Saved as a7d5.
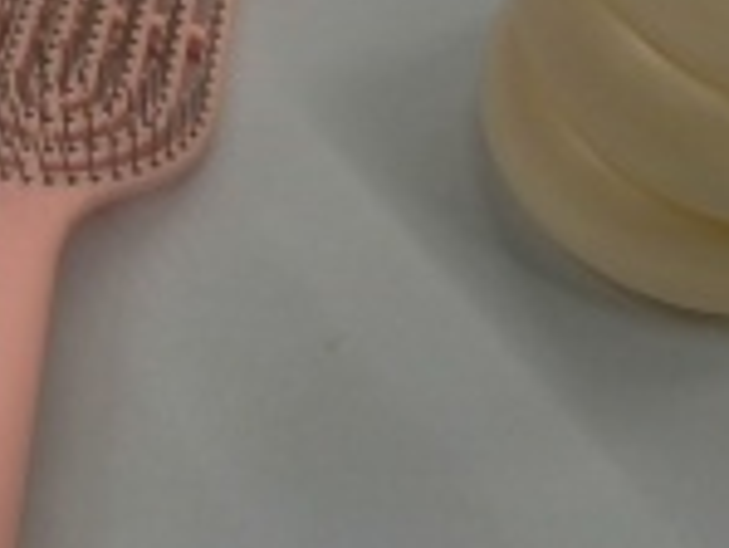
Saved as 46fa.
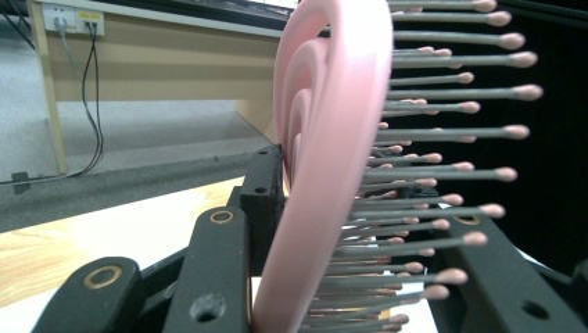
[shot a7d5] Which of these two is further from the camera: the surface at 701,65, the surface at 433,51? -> the surface at 433,51
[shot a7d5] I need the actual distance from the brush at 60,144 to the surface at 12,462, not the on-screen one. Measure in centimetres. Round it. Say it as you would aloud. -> eight centimetres
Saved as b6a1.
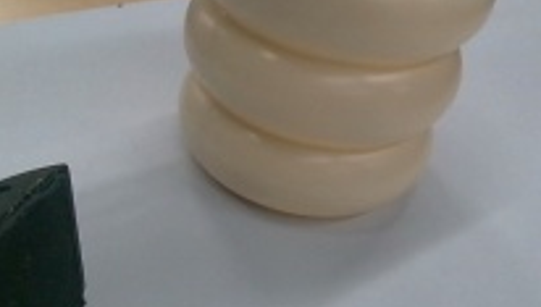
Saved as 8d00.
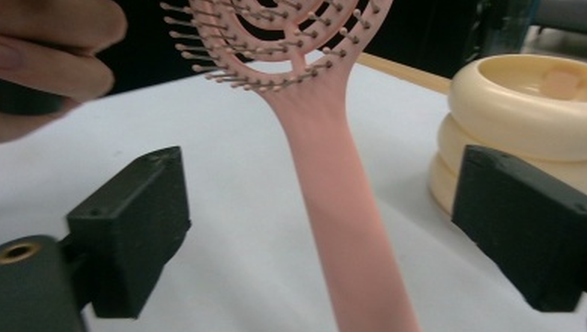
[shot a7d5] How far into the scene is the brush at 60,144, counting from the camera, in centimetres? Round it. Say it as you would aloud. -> twenty-three centimetres
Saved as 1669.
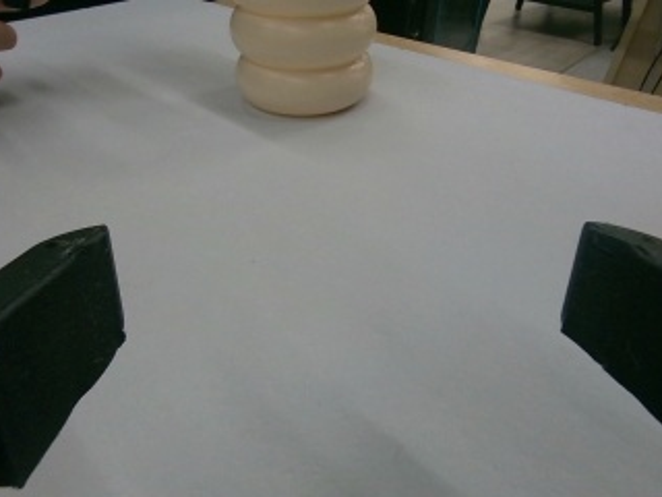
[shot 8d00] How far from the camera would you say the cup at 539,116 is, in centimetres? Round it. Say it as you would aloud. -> seventeen centimetres
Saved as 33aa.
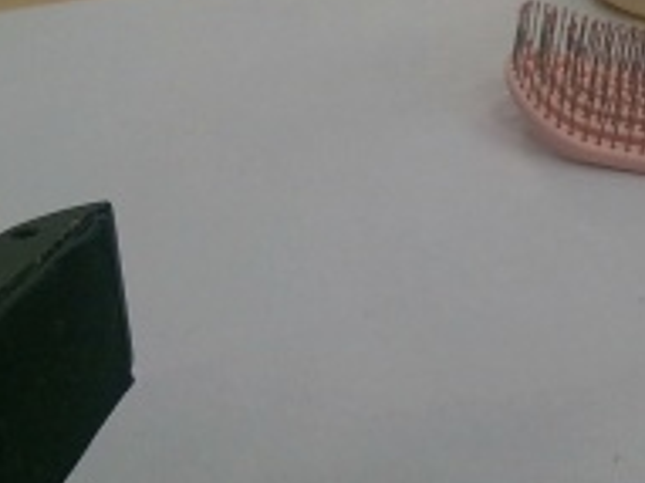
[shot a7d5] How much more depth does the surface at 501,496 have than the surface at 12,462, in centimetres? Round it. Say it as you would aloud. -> three centimetres
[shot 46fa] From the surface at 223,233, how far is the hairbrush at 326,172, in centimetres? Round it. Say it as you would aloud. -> three centimetres
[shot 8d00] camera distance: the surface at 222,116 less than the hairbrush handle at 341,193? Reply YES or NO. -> NO
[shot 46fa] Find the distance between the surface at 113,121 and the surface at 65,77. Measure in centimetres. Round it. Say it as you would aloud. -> sixty-five centimetres
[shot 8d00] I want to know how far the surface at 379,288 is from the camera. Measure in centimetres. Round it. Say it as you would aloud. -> twelve centimetres
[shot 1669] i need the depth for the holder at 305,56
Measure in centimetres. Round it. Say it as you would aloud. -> twenty-nine centimetres
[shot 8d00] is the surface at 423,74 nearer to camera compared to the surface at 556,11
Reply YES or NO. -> YES
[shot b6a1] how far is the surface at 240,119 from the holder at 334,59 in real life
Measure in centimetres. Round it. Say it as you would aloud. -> four centimetres
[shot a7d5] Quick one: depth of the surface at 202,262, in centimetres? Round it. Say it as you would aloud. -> twenty-four centimetres
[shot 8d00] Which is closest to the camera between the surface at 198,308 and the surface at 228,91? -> the surface at 198,308
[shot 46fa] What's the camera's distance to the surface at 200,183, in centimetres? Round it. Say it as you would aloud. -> one hundred forty-six centimetres
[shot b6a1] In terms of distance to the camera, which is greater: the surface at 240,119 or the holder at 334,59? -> the surface at 240,119
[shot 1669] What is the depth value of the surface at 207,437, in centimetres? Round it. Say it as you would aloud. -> fourteen centimetres
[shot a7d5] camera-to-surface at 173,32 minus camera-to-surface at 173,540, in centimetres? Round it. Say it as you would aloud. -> five centimetres
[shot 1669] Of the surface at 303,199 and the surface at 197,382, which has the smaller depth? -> the surface at 197,382
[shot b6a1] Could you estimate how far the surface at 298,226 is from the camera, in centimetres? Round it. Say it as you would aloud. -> twenty-one centimetres
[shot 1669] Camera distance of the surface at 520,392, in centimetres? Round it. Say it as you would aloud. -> fifteen centimetres
